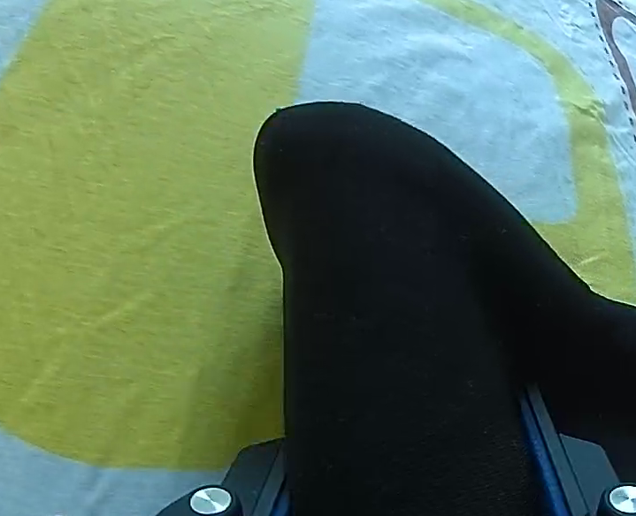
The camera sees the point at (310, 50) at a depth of 16.7 centimetres.
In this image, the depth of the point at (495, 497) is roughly 8.2 centimetres.
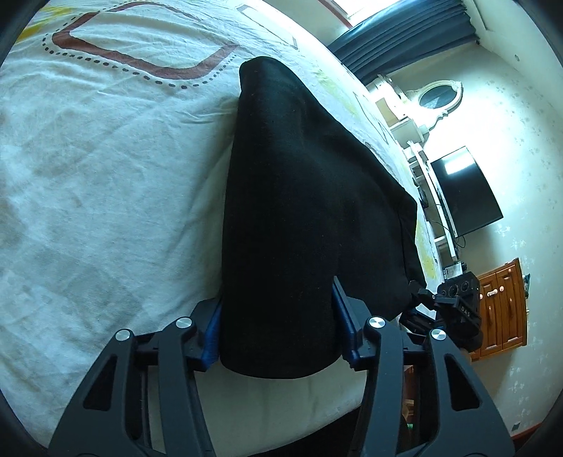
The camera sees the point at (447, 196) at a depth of 154.9 centimetres.
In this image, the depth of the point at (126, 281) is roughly 7.9 centimetres.
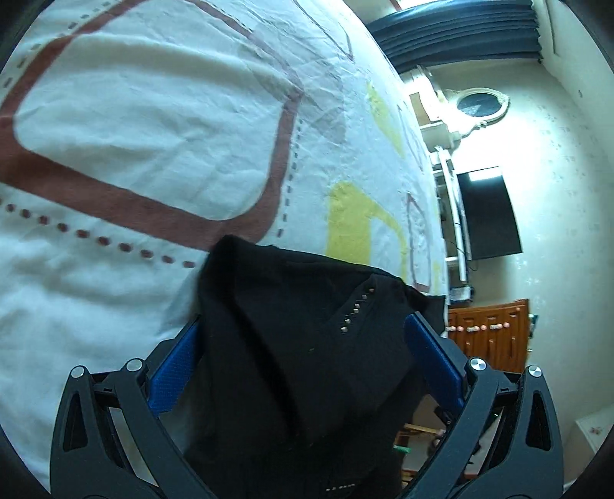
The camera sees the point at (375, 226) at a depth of 30.4 centimetres.
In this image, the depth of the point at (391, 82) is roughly 80.9 centimetres.
